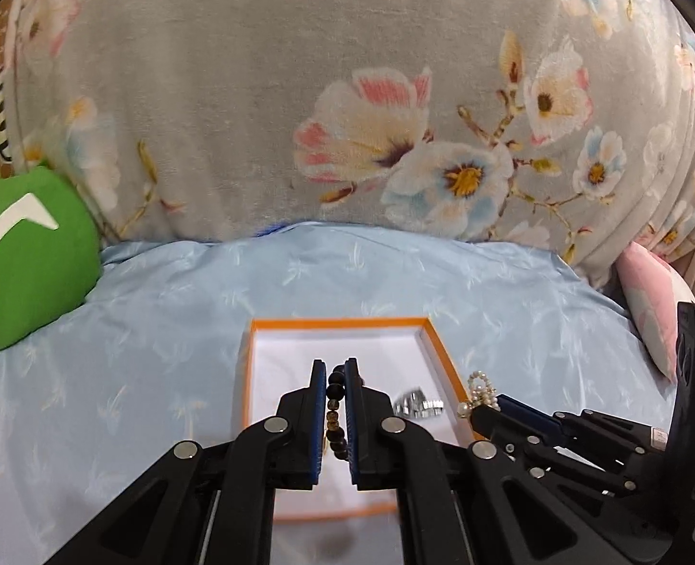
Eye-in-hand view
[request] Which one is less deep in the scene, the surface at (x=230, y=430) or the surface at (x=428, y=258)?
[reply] surface at (x=230, y=430)
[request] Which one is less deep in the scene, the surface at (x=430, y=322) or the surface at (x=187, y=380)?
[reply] surface at (x=187, y=380)
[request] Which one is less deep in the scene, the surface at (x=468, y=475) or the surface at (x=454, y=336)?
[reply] surface at (x=468, y=475)
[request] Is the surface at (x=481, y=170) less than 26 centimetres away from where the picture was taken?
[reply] no
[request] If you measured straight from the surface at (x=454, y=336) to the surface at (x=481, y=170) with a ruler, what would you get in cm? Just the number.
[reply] 26.1
